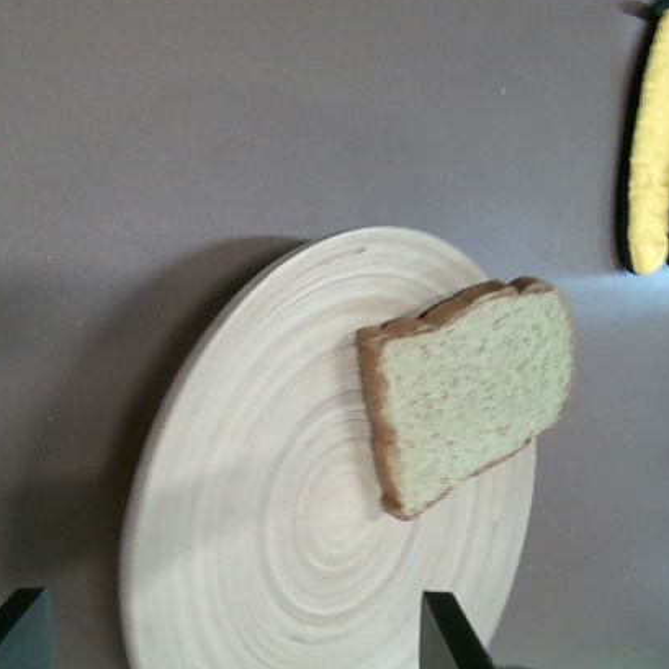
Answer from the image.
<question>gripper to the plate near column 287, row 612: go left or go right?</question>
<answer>Right</answer>
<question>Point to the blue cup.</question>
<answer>I don't see a blue cup.</answer>
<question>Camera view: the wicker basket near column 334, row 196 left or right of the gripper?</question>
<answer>This image doesn't seem to have a wicker basket in it.</answer>
